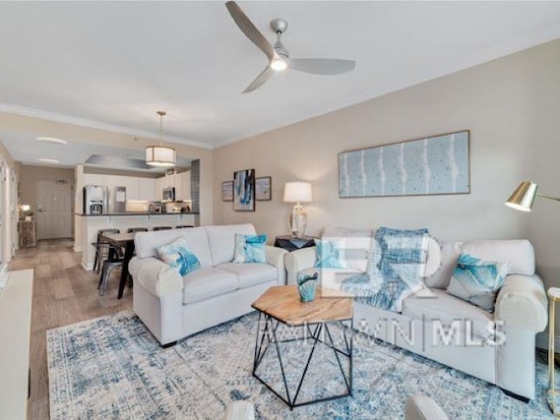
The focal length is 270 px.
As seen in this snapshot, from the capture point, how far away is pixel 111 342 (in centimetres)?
242

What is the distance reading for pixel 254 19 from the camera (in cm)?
203

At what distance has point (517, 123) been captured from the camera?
2.31 m

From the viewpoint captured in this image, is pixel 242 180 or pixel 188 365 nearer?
pixel 188 365

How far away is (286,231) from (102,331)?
2.73m

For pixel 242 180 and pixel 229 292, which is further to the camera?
pixel 242 180

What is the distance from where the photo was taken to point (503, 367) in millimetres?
1724

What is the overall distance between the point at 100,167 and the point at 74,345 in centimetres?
632

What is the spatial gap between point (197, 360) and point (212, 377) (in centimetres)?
27

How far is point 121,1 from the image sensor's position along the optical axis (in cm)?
191

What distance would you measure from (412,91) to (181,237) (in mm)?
3060

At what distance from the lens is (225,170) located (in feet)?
19.1

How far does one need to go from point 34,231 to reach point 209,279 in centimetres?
855

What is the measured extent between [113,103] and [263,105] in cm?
204

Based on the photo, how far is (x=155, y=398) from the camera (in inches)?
68.6

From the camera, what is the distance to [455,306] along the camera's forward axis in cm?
197

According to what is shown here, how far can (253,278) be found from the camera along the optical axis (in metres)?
2.93

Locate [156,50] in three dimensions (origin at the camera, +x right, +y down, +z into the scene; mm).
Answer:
(-1125, -1461, 2473)

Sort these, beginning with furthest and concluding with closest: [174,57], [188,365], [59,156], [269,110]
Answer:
[59,156]
[269,110]
[174,57]
[188,365]

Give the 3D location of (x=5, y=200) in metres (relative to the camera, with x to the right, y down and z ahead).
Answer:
(-5.52, -0.20, 5.49)

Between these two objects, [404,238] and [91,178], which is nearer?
[404,238]

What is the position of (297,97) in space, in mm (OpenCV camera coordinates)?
(239, -1497, 3562)

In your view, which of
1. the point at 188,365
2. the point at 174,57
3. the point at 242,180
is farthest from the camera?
the point at 242,180
